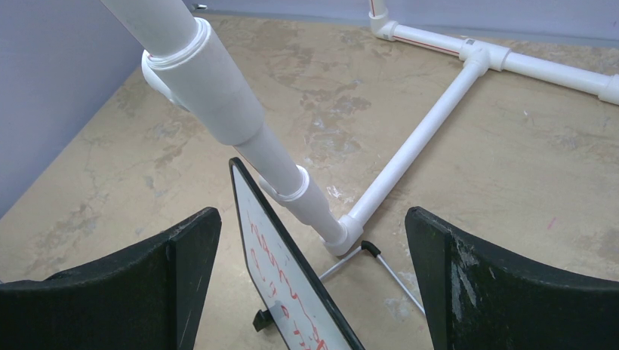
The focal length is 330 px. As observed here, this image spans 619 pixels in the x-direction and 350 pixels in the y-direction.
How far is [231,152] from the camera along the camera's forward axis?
0.56 m

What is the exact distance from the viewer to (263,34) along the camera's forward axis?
0.72 m

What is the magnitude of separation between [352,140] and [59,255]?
0.53 meters

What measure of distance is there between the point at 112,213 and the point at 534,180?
0.65 m

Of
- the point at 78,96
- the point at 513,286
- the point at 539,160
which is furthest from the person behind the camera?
the point at 78,96

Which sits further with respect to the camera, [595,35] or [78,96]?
[78,96]

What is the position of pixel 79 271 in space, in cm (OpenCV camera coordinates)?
(-5.5, 2.3, 7.9)

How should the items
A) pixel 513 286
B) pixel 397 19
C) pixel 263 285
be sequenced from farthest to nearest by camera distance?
pixel 397 19 > pixel 263 285 > pixel 513 286

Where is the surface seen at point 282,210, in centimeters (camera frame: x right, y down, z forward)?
(-3.8, 5.1, 47.5)

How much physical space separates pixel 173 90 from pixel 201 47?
2.8 centimetres

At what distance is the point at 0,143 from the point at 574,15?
1.02 metres

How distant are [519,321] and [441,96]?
0.45m

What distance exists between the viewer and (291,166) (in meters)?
0.24

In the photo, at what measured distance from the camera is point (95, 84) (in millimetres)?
750

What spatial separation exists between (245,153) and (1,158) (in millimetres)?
713

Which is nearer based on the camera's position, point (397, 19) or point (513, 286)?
point (513, 286)

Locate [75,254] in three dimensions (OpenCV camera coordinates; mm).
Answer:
(-392, 134, 551)

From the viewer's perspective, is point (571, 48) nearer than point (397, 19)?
Yes

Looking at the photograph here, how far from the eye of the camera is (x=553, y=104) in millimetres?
435

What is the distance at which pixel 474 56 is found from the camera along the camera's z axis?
478 millimetres

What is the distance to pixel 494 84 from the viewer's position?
478mm

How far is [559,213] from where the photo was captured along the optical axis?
0.36m

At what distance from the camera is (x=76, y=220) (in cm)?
59.1
